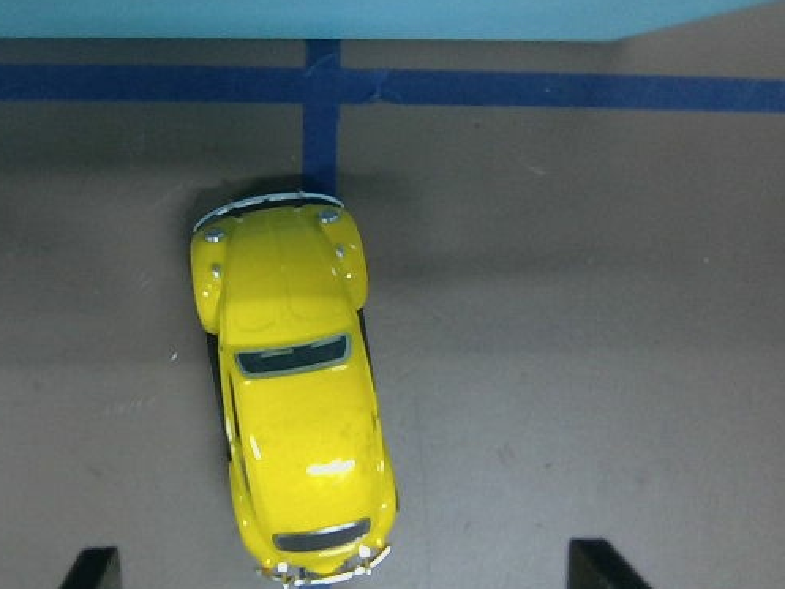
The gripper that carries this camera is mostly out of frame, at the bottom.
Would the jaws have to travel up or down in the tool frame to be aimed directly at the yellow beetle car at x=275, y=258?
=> Up.
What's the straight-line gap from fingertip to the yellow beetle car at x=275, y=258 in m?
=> 0.078m.
